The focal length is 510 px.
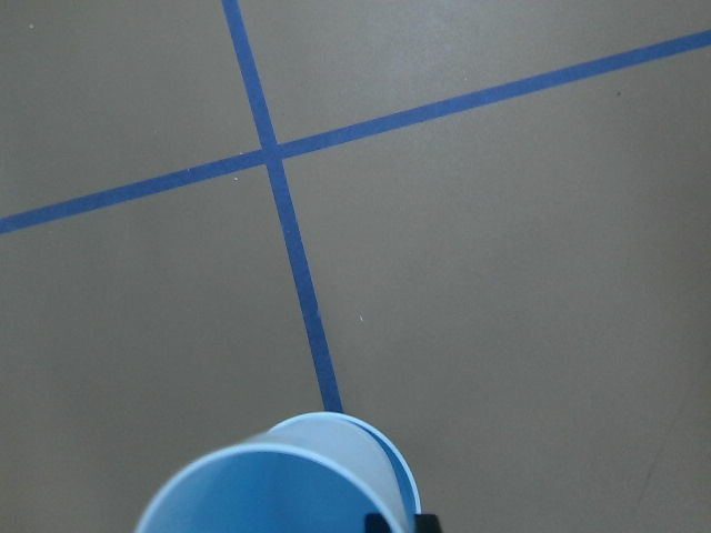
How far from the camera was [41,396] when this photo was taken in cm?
29.2

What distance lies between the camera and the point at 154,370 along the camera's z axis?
29.4 centimetres

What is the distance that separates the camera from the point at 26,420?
29.0 centimetres

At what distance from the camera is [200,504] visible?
191 mm

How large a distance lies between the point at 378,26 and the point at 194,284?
201 millimetres

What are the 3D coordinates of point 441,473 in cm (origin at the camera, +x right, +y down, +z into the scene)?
(4.8, 11.3, 28.0)

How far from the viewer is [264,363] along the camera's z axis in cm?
29.3

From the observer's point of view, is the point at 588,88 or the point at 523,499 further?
the point at 588,88

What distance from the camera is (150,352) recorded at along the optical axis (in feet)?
0.970

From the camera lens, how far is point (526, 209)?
0.306m

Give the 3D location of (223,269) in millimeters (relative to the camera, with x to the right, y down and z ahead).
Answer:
(-77, 2, 304)

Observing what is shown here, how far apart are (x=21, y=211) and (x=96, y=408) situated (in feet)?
0.424

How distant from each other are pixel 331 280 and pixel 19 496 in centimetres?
21.0

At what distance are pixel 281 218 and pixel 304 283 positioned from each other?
0.042 meters

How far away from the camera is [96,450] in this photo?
28.6cm

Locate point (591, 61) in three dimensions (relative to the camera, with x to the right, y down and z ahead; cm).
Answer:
(14.9, -12.8, 32.2)

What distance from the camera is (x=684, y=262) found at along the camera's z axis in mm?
298

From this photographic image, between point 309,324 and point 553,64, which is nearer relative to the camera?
point 309,324

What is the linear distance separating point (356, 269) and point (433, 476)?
0.123 metres

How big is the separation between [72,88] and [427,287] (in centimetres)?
25.7
